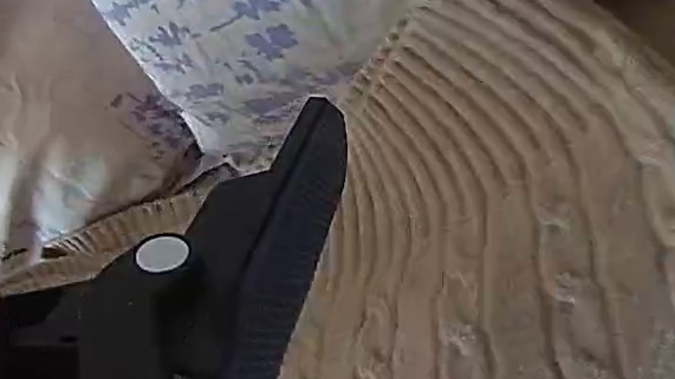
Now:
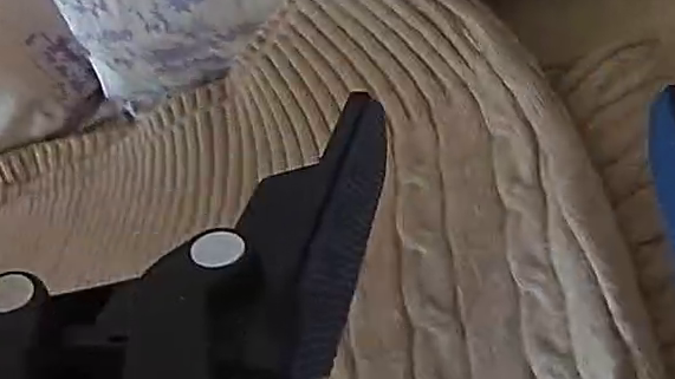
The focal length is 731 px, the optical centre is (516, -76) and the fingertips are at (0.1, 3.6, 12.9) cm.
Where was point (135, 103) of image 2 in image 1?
[236, 156]
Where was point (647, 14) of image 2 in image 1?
out of view
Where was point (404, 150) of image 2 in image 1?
[540, 187]
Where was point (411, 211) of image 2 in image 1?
[555, 256]
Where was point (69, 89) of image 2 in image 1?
[164, 147]
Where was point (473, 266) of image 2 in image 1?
[632, 312]
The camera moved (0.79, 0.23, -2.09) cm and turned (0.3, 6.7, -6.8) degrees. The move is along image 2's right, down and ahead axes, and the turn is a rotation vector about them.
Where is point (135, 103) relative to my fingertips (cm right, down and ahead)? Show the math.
In image 1: (236, 156)
Lens distortion: too large to triangulate
Depth by eye ≈ 25.3 cm
Right of the camera ≈ -15.0 cm
Down from the camera ≈ 7.0 cm
From the fingertips = (right, down, depth) - fingertips = (-15.0, 7.0, 25.3) - (0.1, 3.6, 12.9) = (-15.1, 3.4, 12.4) cm
Between the fingers? no
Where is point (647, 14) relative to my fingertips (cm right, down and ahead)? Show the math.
In image 1: out of view, so can't triangulate
Depth by eye ≈ 19.6 cm
Right of the camera = (x - centre x) * depth / focal length = (647 - 516) * 19.6 / 731 = 3.5 cm
Down from the camera = (y - centre y) * depth / focal length = (14 - (-76)) * 19.6 / 731 = 2.4 cm
From the fingertips = (right, down, depth) - fingertips = (3.5, 2.4, 19.6) - (0.1, 3.6, 12.9) = (3.4, -1.2, 6.7) cm
Between the fingers? no
